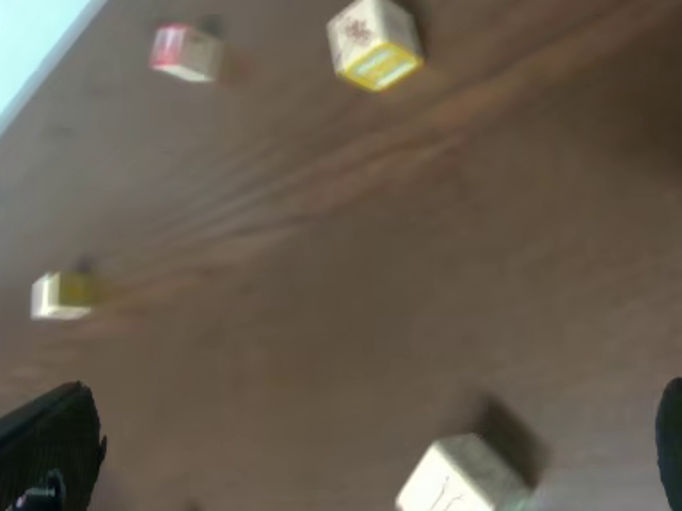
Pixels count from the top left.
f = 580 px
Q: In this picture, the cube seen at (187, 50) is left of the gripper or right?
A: left
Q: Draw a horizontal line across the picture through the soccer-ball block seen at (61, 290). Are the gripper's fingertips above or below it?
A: below
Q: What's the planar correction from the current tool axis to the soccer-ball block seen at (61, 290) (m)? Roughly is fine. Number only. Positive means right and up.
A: [-0.25, -0.17]
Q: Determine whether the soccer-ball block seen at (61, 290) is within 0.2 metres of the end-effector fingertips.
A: no
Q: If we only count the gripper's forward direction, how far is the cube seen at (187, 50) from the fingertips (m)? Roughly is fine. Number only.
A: 0.33
